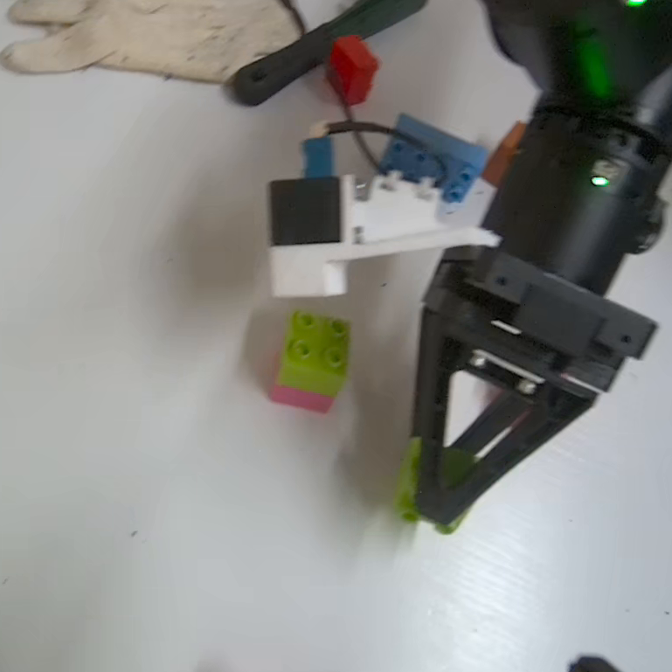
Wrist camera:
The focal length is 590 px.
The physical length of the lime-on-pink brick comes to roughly 48 mm.
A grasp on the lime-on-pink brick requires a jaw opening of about 33 mm.
